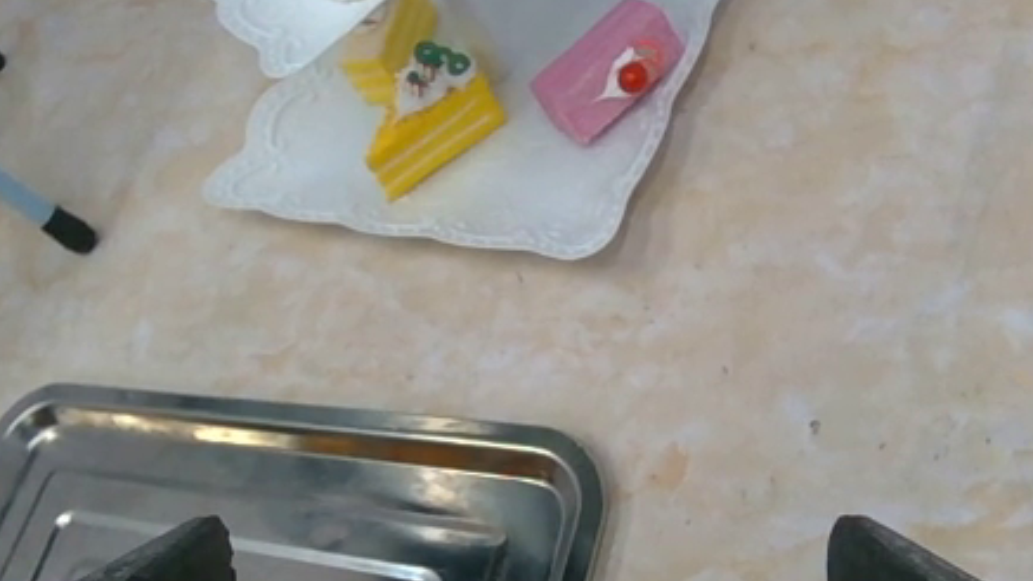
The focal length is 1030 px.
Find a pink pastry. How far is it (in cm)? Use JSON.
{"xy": [615, 64], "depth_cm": 46.3}
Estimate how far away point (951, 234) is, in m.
0.40
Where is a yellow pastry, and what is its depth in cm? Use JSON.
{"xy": [447, 116], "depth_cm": 49.8}
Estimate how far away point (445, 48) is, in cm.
50.0
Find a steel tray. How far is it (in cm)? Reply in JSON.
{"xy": [412, 520], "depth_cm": 42.6}
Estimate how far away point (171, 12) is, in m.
0.69
